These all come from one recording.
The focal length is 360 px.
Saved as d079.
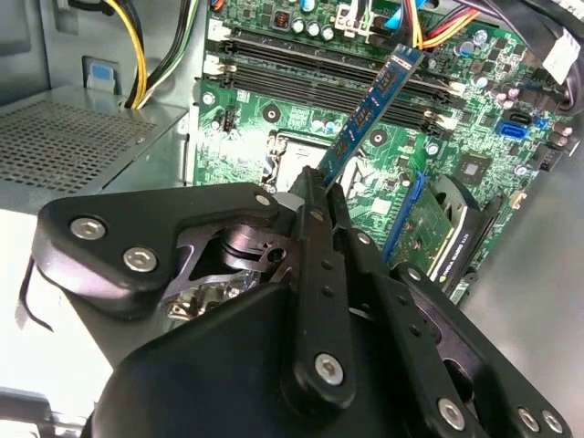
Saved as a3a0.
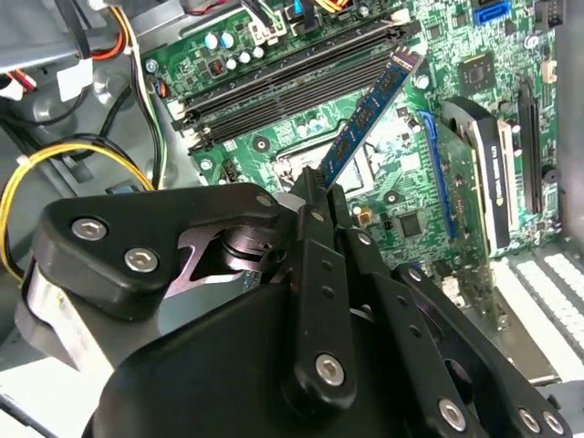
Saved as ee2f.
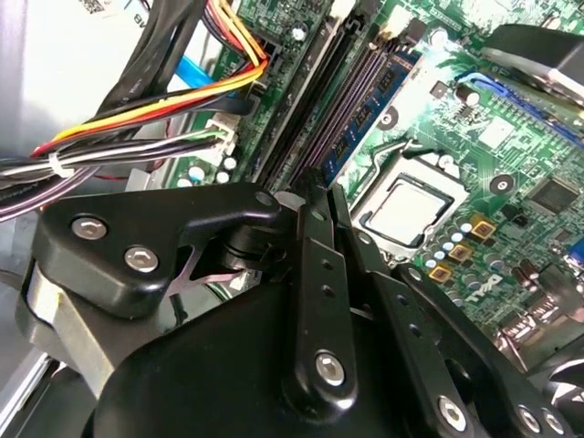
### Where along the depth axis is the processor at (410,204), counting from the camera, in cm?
As far as I can tell, the processor at (410,204) is 19.2 centimetres from the camera.

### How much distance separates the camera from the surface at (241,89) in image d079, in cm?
The surface at (241,89) in image d079 sits 23.9 centimetres from the camera.

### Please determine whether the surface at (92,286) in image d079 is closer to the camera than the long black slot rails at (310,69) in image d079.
Yes.

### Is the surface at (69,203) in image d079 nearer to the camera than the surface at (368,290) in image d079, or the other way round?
Between the surface at (368,290) in image d079 and the surface at (69,203) in image d079, the one more in the foreground is the surface at (69,203) in image d079.

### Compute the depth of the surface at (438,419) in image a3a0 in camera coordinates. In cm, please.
The distance from the camera to the surface at (438,419) in image a3a0 is 6.4 centimetres.

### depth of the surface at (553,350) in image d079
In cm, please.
The range from the camera to the surface at (553,350) in image d079 is 22.2 centimetres.

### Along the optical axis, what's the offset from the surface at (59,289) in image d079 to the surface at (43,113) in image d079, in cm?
The camera's distance to the surface at (43,113) in image d079 is greater than its distance to the surface at (59,289) in image d079 by 13.3 centimetres.

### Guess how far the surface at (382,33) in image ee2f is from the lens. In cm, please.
The distance between the camera and the surface at (382,33) in image ee2f comes out to 13.9 centimetres.

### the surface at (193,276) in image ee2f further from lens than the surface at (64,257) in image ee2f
Yes.

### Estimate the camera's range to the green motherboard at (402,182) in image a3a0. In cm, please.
The camera depth at the green motherboard at (402,182) in image a3a0 is 27.0 centimetres.

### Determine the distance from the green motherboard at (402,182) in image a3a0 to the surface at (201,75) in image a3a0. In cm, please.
distance from the green motherboard at (402,182) in image a3a0 to the surface at (201,75) in image a3a0 is roughly 16.0 centimetres

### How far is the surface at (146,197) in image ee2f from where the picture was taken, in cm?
The camera is separated from the surface at (146,197) in image ee2f by 9.2 centimetres.

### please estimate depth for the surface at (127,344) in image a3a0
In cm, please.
The image puts the surface at (127,344) in image a3a0 at a depth of 6.8 centimetres.

